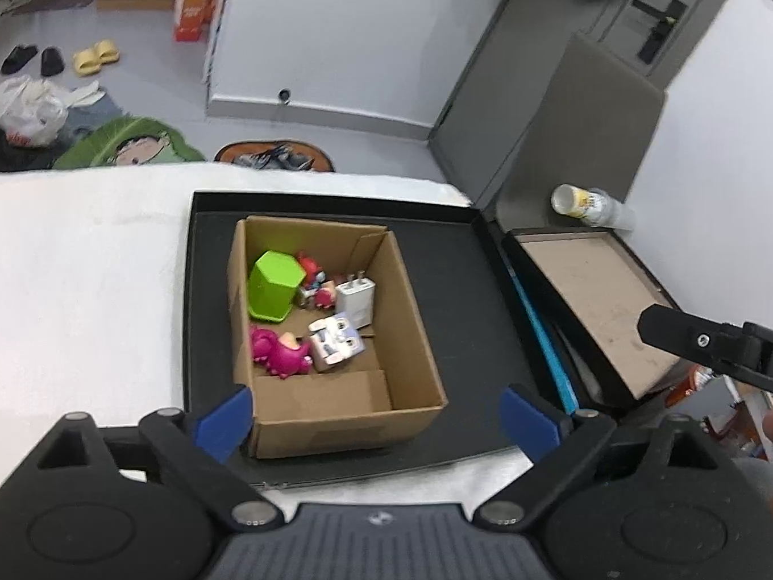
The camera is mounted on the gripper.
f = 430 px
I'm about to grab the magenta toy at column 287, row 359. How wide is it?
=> Around 4.1 cm.
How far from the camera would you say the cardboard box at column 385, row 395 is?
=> Around 42.0 cm.
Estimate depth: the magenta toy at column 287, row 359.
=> Around 38.6 cm.
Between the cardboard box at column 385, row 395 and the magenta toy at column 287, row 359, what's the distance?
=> Around 10.6 cm.
